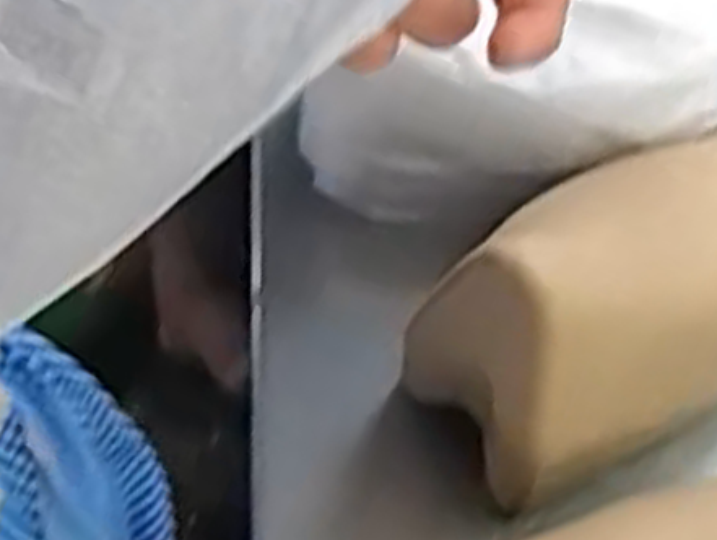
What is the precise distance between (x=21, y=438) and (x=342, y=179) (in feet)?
0.664

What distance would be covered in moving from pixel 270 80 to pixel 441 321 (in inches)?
10.62

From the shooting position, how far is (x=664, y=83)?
525 mm

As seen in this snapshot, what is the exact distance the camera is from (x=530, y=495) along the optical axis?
20.13 inches

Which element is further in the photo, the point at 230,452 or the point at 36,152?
the point at 230,452

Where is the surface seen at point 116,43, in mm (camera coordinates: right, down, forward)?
(-44, -42, 230)

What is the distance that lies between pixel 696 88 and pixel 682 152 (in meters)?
0.027

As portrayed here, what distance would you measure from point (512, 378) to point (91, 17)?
0.903 feet

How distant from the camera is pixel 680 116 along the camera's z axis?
53.2 cm

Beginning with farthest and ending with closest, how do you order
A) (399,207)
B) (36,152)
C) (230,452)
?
(230,452), (399,207), (36,152)

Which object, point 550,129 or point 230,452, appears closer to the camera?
point 550,129

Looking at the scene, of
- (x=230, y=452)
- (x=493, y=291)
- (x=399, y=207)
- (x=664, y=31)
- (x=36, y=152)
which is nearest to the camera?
(x=36, y=152)

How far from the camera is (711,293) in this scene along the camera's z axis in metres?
0.453

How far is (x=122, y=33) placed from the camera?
23.0 centimetres

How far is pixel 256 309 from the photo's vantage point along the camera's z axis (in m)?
0.600

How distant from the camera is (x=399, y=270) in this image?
0.618 metres

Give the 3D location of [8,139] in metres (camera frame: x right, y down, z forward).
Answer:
(-0.064, -0.024, 0.230)

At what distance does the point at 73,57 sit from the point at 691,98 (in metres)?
0.353

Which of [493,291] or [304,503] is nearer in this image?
[493,291]

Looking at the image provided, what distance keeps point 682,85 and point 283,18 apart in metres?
0.325

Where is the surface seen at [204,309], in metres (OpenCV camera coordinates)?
(-0.105, 0.027, 0.871)

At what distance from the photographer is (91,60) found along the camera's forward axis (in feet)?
0.755

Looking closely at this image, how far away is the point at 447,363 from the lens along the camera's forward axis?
1.665ft
